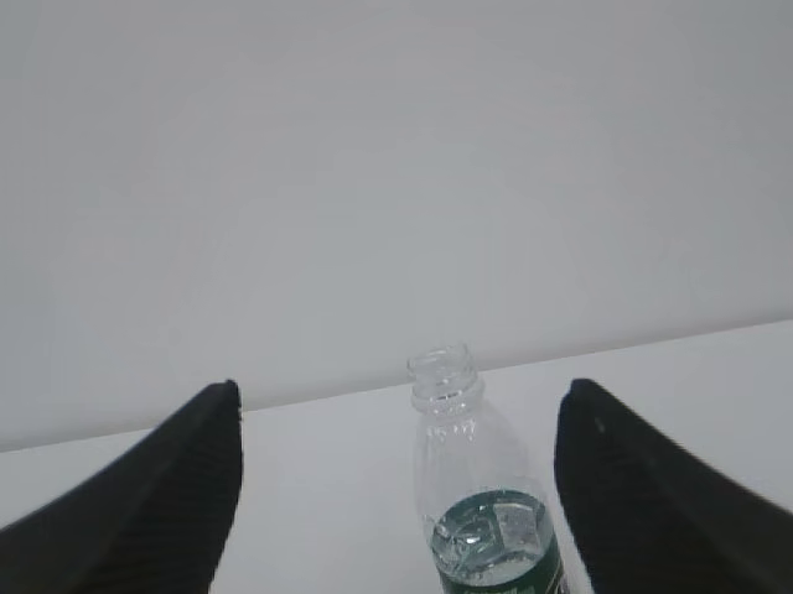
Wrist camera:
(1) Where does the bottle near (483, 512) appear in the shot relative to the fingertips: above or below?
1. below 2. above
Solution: 1. below
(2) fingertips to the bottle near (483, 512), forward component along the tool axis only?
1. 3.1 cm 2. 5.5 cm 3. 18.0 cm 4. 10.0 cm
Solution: 4. 10.0 cm
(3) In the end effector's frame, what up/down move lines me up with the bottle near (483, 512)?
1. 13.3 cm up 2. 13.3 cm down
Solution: 2. 13.3 cm down
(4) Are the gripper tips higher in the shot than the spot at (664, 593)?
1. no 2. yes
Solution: 2. yes
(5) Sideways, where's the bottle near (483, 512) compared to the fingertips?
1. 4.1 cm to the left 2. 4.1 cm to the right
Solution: 2. 4.1 cm to the right
